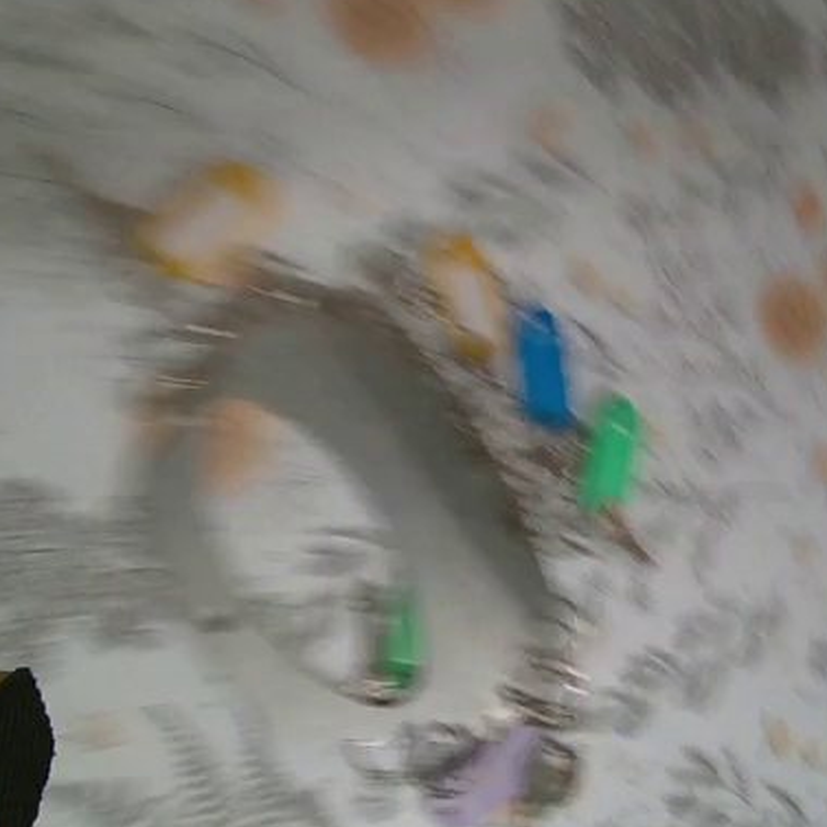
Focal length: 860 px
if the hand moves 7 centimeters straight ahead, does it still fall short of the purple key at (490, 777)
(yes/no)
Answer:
yes
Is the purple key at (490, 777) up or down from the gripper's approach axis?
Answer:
The gripper should go down.
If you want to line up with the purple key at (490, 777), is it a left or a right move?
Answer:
I'd say right.
